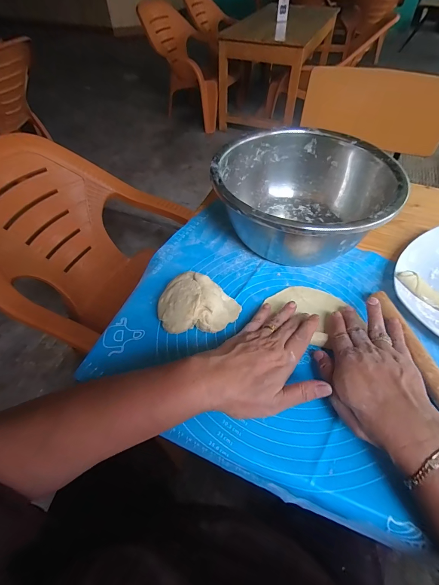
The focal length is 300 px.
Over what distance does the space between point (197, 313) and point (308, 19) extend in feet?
8.355

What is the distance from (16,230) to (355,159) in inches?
32.75

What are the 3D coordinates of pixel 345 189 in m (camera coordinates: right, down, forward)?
(0.191, -0.157, 0.455)

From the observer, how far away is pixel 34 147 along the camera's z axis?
847 millimetres

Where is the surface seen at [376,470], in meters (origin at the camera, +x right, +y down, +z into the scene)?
(0.152, 0.173, 0.290)

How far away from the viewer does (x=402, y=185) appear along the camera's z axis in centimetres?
40.1

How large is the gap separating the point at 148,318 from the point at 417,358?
12.93 inches

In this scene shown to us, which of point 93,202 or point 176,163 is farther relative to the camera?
point 176,163

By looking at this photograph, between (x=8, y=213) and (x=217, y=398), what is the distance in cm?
81.3

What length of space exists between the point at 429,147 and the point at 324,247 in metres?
0.749

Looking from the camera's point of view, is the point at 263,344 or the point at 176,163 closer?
the point at 263,344

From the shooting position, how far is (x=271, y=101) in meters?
1.969

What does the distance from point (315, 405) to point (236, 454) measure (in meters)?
0.100

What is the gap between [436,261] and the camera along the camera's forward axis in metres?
0.450

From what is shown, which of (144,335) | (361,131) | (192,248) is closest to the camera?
(144,335)

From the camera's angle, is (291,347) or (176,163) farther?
(176,163)

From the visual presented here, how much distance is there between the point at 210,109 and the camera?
81.03 inches

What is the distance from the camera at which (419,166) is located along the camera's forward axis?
1.827 metres

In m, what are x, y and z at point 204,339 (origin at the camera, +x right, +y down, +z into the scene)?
(-0.019, 0.060, 0.381)

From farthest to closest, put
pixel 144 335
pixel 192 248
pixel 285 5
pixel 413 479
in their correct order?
pixel 285 5 → pixel 192 248 → pixel 144 335 → pixel 413 479

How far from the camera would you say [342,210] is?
1.559 ft

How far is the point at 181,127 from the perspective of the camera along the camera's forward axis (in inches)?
82.75

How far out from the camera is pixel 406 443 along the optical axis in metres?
0.245
